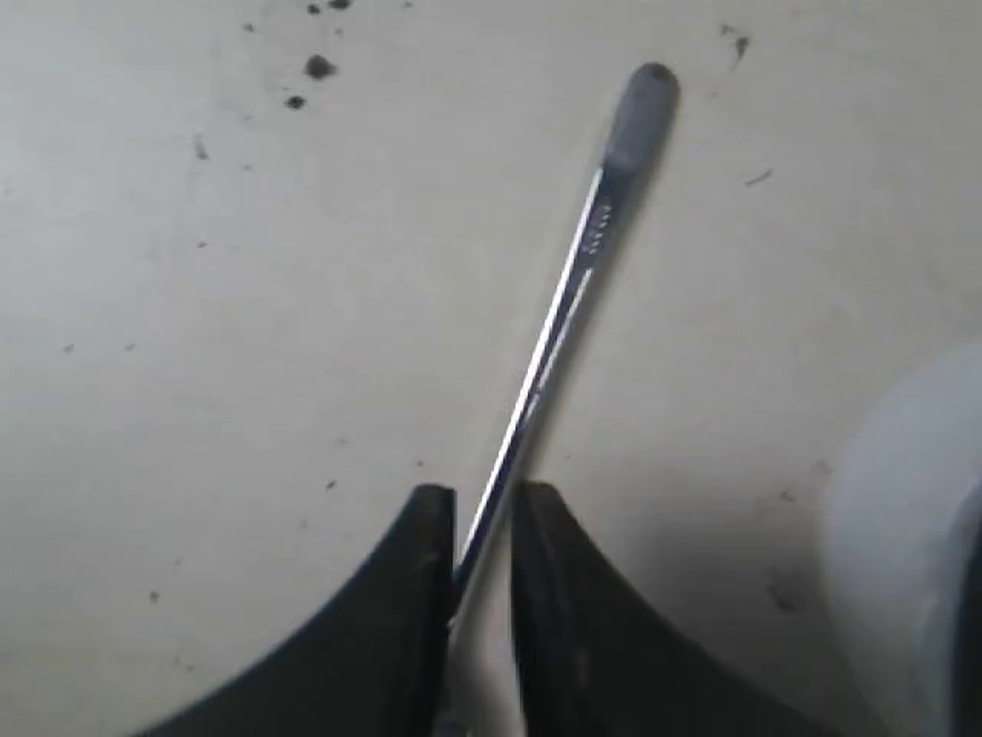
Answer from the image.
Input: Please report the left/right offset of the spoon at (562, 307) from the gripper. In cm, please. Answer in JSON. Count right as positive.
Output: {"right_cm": 1.8}
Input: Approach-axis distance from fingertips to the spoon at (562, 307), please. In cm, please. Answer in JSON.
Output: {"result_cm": 6.6}
